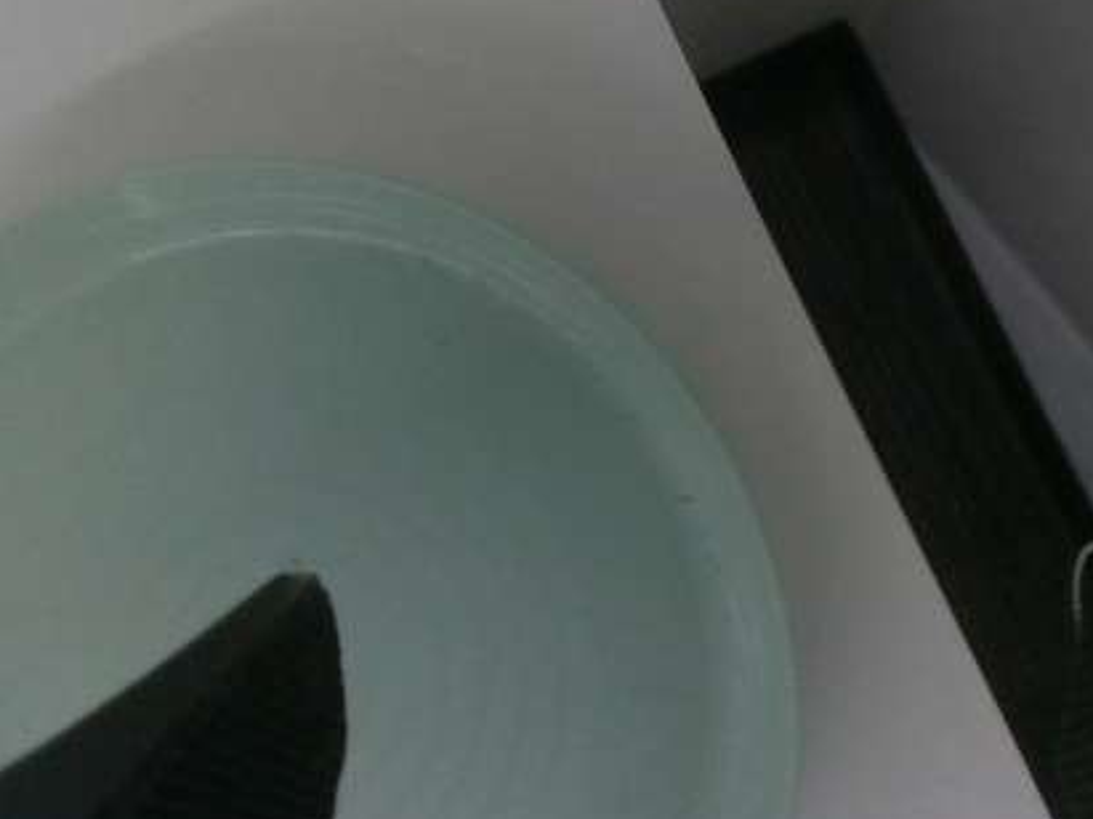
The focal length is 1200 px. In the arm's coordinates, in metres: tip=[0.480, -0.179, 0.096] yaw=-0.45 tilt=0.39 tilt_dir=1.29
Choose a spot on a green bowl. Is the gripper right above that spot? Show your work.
Green bowl: at (291, 517)
Spot straight below the gripper: (707, 558)
Error right in the image ≈ -0.075 m
Error up in the image ≈ 0.007 m
Image right, in the arm's axes = (cos(yaw), sin(yaw)) = (cos(-0.45), sin(-0.45)) = (0.900, -0.435)
Image up, in the arm's axes = (-sin(yaw), cos(yaw)) = (0.435, 0.900)
Move = error right × image right + error up × image up = -0.075 × (0.900, -0.435) + 0.007 × (0.435, 0.900) = (-0.064, 0.039) m
Target = tip + move = (0.480, -0.179) + (-0.064, 0.039) = (0.416, -0.140) m
Distance to move = √((-0.064)² + 0.039²) = 0.075 m
Lined up (within 0.02 m)? 0.075 ≥ 0.02, so no
